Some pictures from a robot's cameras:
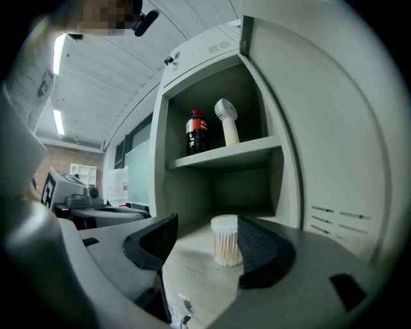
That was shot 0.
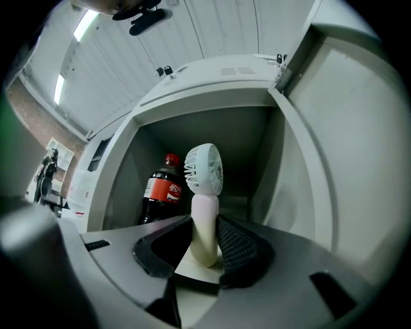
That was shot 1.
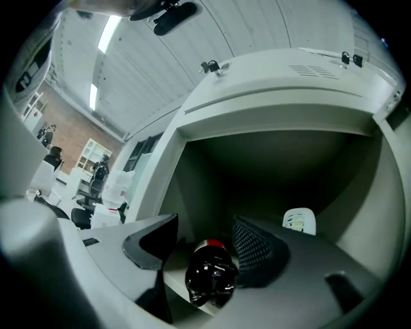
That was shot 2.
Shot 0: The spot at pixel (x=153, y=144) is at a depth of 224 mm.
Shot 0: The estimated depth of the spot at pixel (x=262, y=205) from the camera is 436 mm.
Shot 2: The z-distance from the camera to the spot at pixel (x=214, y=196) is 301 mm.
